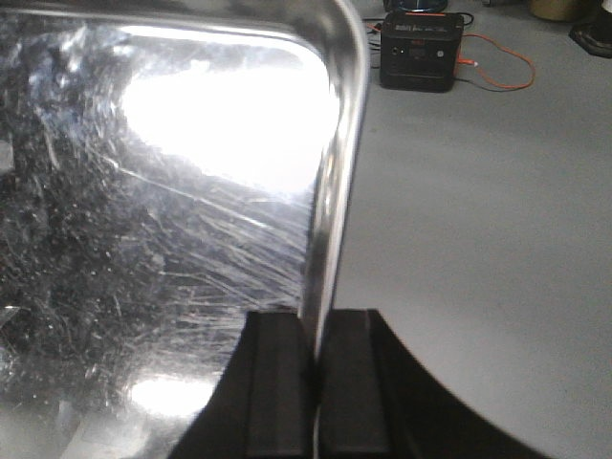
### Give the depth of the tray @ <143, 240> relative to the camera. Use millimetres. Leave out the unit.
186

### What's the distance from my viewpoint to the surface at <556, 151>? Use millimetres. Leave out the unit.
1867

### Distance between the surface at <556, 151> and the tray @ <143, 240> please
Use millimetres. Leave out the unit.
1994

